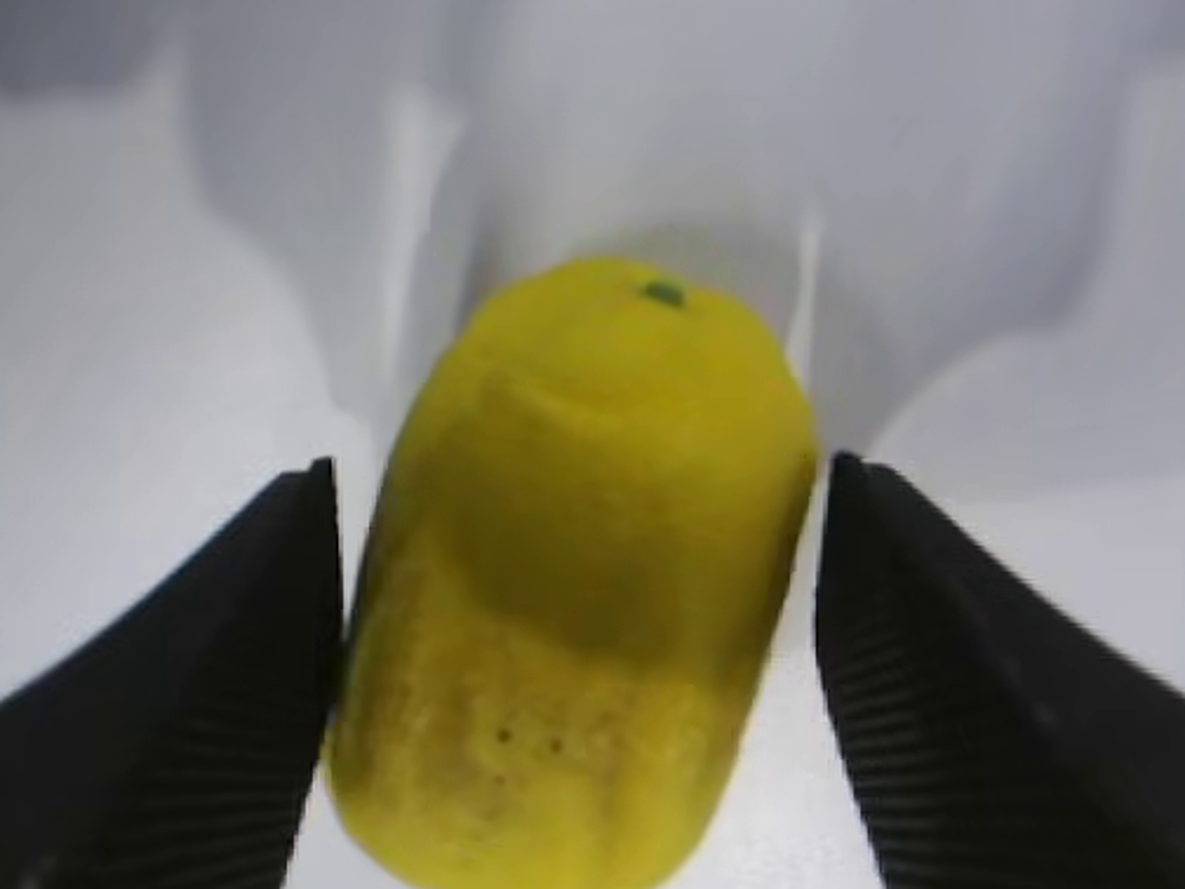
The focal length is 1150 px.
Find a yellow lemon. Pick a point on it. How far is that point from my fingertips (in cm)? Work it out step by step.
Where the fingertips would meet: at (574, 545), depth ≈ 12.1 cm
Yellow lemon: at (570, 584), depth ≈ 10.6 cm
Forward = object depth - fingertip depth = 10.6 - 12.1 = -1.5 cm
Right of the fingertips ≈ 0.0 cm
Down from the fingertips ≈ 0.0 cm
Distance = √(forward² + right² + down²) = √((-1.5)² + 0.0² + 0.0²) = 1.5 cm
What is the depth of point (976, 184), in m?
0.132
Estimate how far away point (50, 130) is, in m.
0.145
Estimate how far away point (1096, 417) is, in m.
0.135
